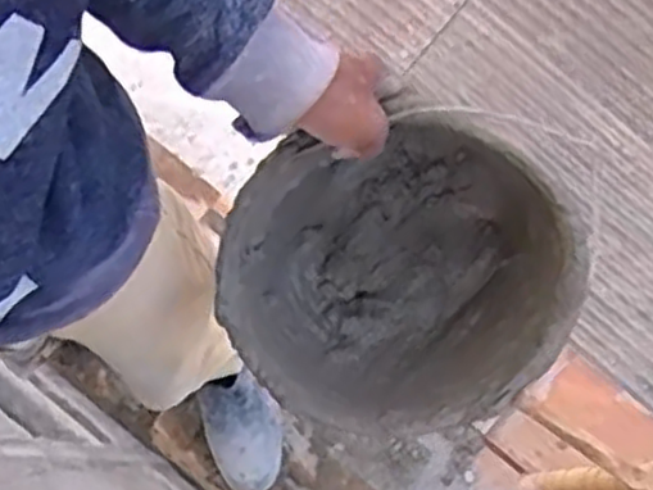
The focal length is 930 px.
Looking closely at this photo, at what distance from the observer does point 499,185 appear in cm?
75.5

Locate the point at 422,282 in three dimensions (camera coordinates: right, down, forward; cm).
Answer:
(7.9, 3.1, 76.7)

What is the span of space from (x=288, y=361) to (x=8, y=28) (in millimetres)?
415

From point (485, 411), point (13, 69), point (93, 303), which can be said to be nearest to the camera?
point (13, 69)

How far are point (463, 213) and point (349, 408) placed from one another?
0.639ft

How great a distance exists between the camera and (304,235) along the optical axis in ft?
2.454

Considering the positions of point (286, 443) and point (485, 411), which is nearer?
point (485, 411)

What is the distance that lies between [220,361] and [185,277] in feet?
0.961

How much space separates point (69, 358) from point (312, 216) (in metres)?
0.703

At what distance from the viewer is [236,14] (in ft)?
1.666

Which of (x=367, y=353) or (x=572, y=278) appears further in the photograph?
(x=367, y=353)

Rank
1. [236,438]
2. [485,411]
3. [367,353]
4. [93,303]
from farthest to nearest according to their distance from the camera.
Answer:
[236,438]
[367,353]
[485,411]
[93,303]

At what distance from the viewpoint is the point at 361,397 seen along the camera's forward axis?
694 millimetres

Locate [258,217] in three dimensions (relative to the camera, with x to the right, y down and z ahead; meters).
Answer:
(-0.047, -0.019, 0.640)

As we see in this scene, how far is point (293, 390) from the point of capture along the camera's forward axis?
0.683 meters

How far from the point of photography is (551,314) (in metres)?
0.649

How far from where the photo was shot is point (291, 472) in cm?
129.8

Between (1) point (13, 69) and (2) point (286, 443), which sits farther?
(2) point (286, 443)

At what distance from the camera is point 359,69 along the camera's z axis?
22.03 inches

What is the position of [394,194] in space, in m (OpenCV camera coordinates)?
(0.055, -0.041, 0.753)

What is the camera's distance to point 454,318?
2.458 feet

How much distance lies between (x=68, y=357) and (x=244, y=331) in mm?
731

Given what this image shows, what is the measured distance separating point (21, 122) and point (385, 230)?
0.440m
